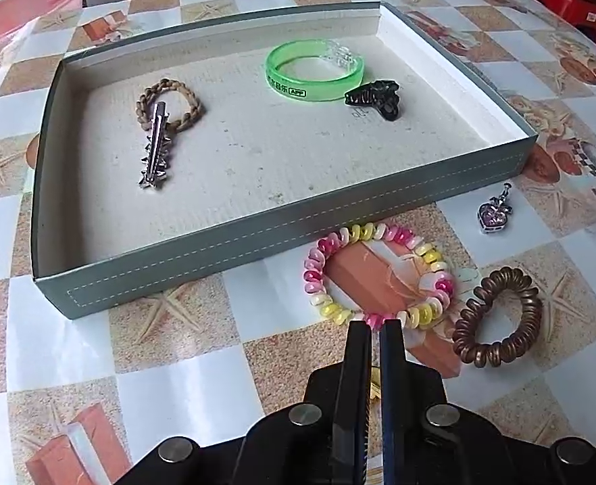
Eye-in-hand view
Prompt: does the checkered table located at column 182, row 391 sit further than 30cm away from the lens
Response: no

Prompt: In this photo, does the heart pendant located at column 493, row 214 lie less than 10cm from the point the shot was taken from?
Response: no

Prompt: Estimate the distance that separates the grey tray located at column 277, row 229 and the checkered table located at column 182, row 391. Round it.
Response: 9cm

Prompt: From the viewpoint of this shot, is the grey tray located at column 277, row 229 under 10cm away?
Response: no

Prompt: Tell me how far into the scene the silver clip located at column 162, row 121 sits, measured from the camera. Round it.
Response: 25cm

